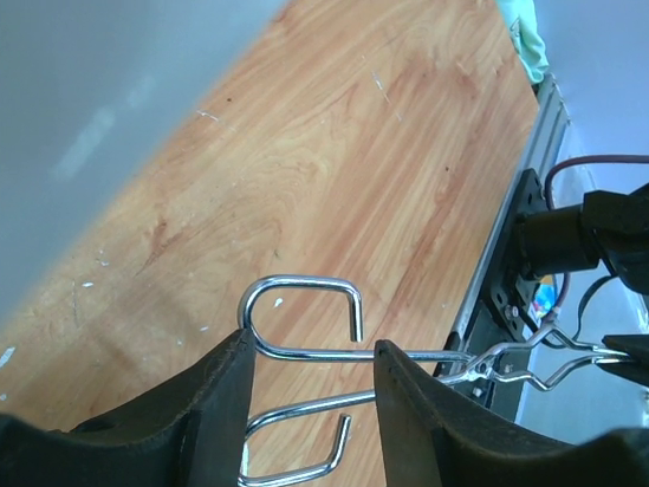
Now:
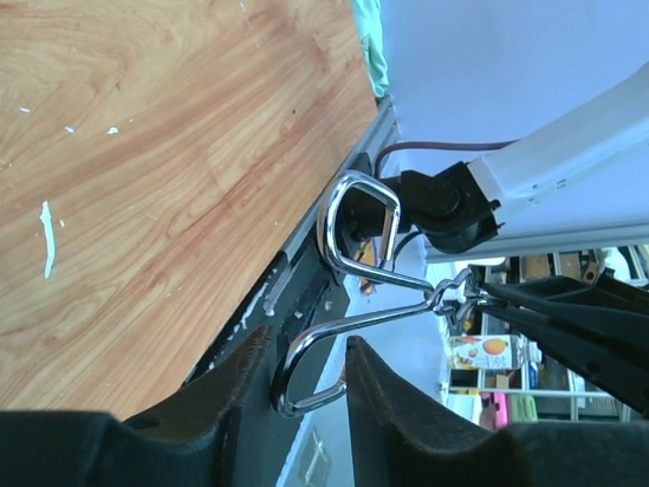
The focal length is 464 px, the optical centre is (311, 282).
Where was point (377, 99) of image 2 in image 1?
[536, 87]
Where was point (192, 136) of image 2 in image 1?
[349, 262]
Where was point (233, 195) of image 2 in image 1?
[397, 300]
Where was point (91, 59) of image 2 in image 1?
[249, 242]
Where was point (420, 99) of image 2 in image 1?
[591, 72]
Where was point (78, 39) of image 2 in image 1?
[236, 229]
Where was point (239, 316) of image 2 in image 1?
hidden
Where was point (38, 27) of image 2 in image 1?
[202, 241]
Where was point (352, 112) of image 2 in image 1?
[510, 126]
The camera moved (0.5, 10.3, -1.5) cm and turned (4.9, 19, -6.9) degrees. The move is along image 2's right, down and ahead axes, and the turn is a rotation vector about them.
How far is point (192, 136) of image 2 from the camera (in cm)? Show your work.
Match in image 1: (349, 262)
Lens distortion: small
Corrected for the turn = (349, 262) rotated by (-4.9, -19, 6.9) degrees = (193, 297)
Parallax in y = 297 - 136 = 161 px
Pixels from centre = 297 - 282 = 15 px
Depth = (focal length * move down - pixels from centre * move ahead) / parallax = (464 * 10.3 - 15 * (-1.5)) / 161 = (4779.2 - (-22.5)) / 161 = 4801.7 / 161 = 29.8 cm
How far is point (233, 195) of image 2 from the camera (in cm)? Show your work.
Match in image 1: (397, 300)
Lens distortion: small
Corrected for the turn = (397, 300) rotated by (-4.9, -19, 6.9) degrees = (237, 341)
Parallax in y = 341 - 195 = 146 px
Pixels from centre = 341 - 282 = 59 px
Depth = (focal length * move down - pixels from centre * move ahead) / parallax = (464 * 10.3 - 59 * (-1.5)) / 146 = (4779.2 - (-88.5)) / 146 = 4867.7 / 146 = 33.3 cm
